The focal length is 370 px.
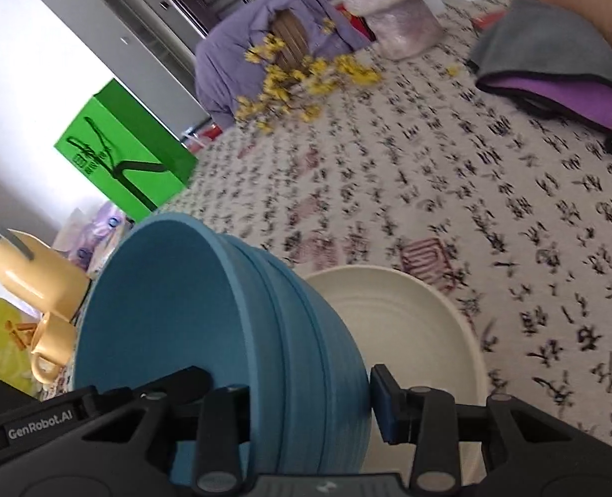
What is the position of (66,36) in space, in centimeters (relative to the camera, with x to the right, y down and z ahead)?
(-184.8, -167.3, 207.3)

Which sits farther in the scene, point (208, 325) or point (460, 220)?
point (460, 220)

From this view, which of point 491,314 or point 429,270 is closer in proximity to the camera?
point 491,314

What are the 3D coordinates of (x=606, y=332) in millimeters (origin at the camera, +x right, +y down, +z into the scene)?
(171, 43, 158)

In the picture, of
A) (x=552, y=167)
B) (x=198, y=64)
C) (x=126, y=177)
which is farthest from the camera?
(x=198, y=64)

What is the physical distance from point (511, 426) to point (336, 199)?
329mm

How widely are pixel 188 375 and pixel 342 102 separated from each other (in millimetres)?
465

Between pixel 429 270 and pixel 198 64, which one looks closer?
pixel 429 270

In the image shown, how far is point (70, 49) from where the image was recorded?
2.157m

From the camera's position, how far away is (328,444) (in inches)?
3.66

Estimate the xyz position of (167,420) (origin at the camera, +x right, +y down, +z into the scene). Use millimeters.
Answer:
(-35, 41, 80)

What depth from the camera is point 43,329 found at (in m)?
0.578

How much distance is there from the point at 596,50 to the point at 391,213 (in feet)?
0.821

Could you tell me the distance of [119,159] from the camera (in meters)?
0.654

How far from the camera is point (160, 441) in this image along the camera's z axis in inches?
2.78

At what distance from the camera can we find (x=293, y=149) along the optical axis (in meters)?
0.514

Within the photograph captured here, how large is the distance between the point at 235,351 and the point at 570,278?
0.672 ft

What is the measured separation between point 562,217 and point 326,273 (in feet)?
0.577

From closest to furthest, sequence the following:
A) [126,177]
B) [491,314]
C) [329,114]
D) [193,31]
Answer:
1. [491,314]
2. [329,114]
3. [126,177]
4. [193,31]

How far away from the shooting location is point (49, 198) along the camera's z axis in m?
3.081

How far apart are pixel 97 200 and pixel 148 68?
131.7 centimetres

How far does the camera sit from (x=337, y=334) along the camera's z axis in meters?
0.117

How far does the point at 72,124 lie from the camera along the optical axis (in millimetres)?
587
